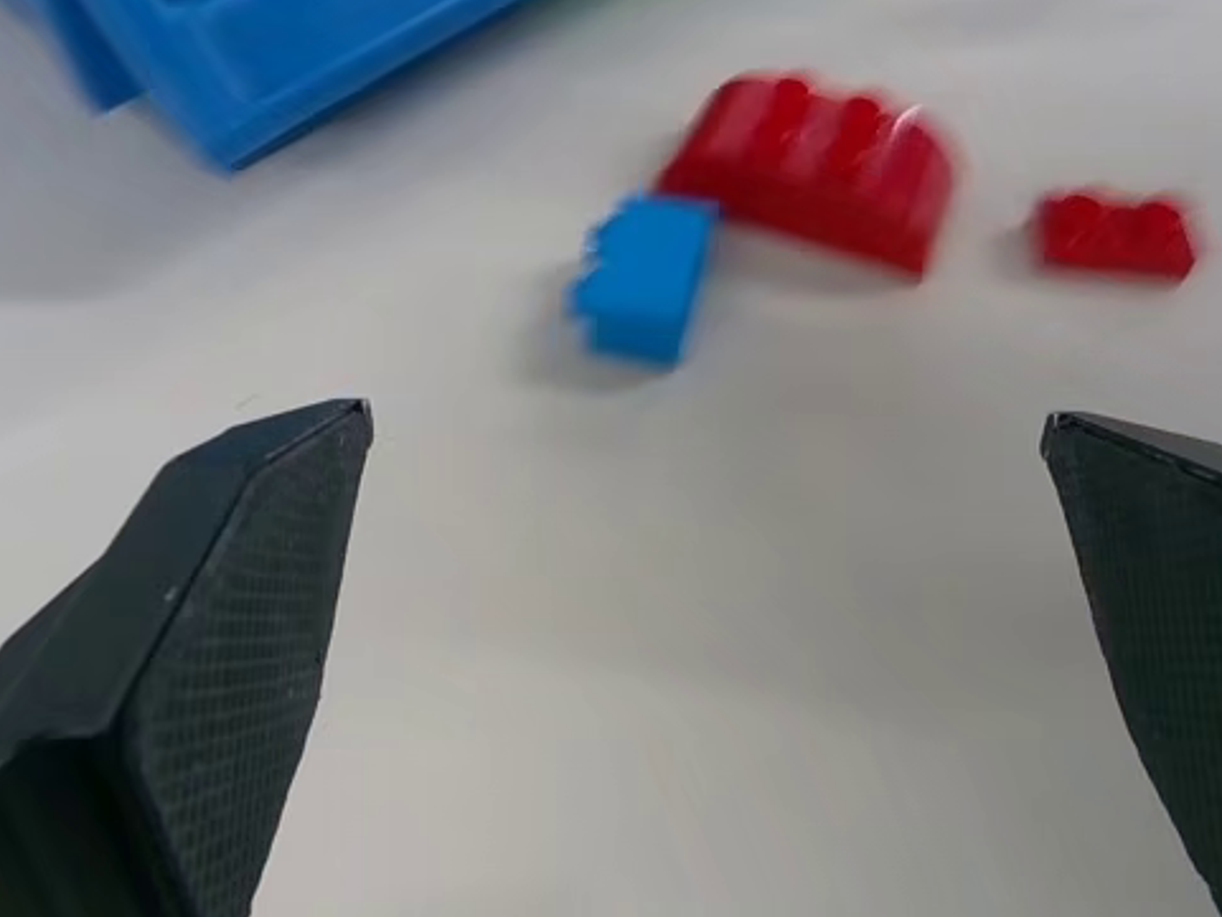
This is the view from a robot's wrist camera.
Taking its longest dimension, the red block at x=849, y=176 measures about 5.8 cm.
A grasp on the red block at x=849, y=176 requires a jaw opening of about 3.3 cm.
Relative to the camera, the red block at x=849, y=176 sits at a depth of 21.0 cm.
